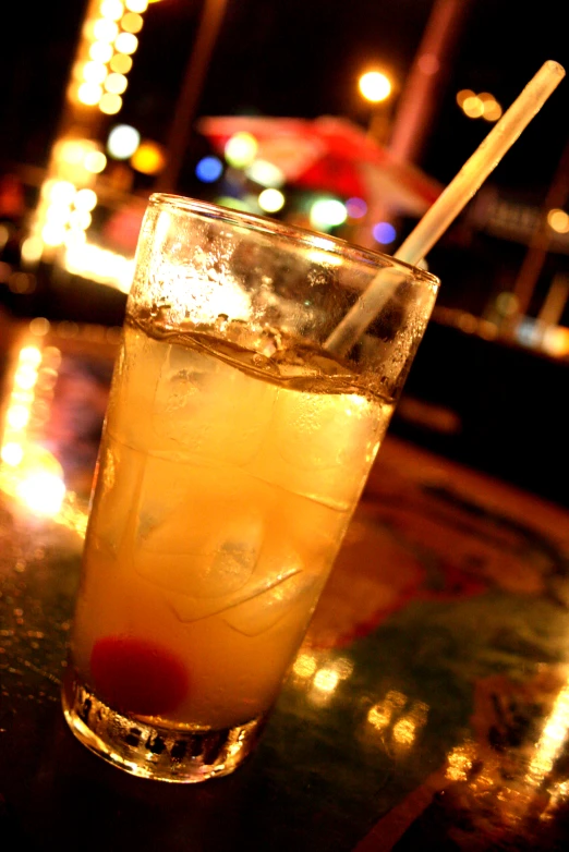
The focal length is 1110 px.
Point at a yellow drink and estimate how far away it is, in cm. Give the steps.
Position in the image: (225, 478)
Edge pixels: (146, 775), (290, 230)
Size in the image = √((290 - 146)² + (775 - 230)²) = 564 px
Physical size ≈ 13.8 cm
Depth = focal length × physical size / size in the image = 1110 × 13.8 / 564 = 27.2 cm
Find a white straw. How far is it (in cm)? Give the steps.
Position in the image: (449, 204)
Edge pixels: (331, 350), (558, 64)
Size in the image = √((558 - 331)² + (350 - 64)²) = 365 px
Physical size ≈ 9.3 cm
Depth = focal length × physical size / size in the image = 1110 × 9.3 / 365 = 28.3 cm
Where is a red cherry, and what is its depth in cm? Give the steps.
Position in the image: (137, 676)
Edge pixels: (91, 654), (184, 696)
Size in the image = √((184 - 91)² + (696 - 654)²) = 102 px
Physical size ≈ 2.5 cm
Depth = focal length × physical size / size in the image = 1110 × 2.5 / 102 = 27.2 cm
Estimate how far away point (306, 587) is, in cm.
28.3
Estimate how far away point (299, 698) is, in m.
0.300
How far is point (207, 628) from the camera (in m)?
0.269
